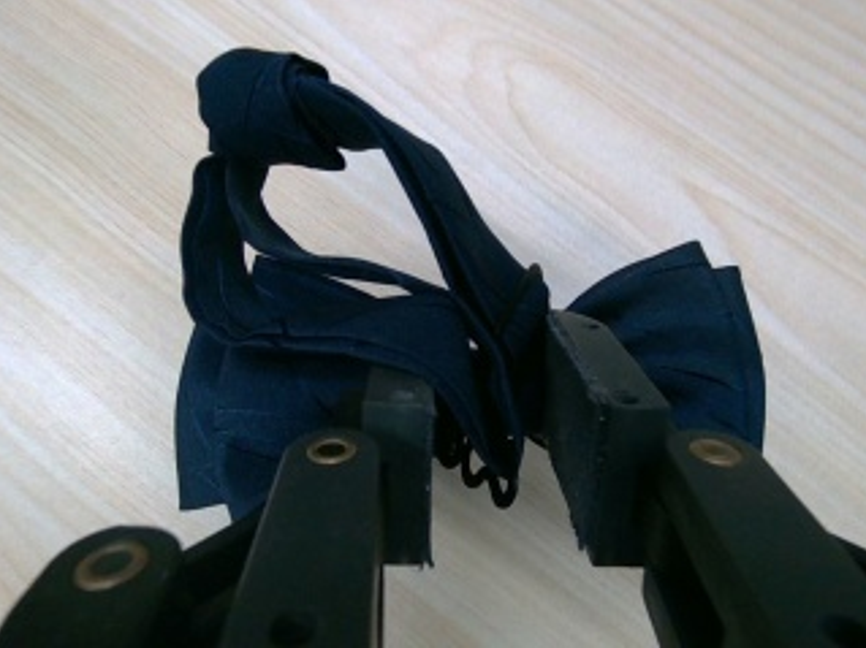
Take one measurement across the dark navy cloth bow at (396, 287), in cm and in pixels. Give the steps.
Physical span ≈ 6.8 cm
Edges: (186, 281), (547, 292)
Apparent span = √((547 − 186)² + (292 − 281)²) = 361 px
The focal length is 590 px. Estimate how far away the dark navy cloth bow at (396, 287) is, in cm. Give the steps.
Depth = focal length × physical span / apparent span = 590 × 6.8 / 361 = 11.1 cm
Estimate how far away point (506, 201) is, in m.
0.186
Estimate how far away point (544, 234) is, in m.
0.185
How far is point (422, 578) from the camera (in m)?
0.165
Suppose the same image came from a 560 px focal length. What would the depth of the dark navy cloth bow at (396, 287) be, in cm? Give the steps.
Depth = focal length × physical span / apparent span = 560 × 6.8 / 361 = 10.5 cm
